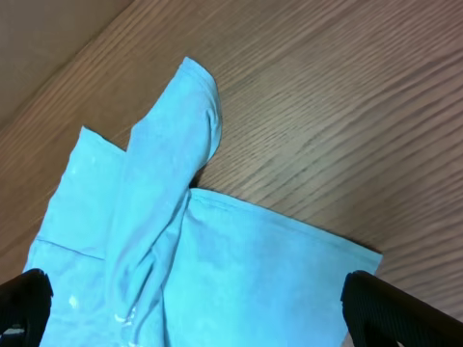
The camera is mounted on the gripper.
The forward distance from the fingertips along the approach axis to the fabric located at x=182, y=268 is 0.203 m.
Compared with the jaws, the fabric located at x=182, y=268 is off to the left.
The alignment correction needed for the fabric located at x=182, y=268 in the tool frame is 0.016 m to the left and 0.173 m down.
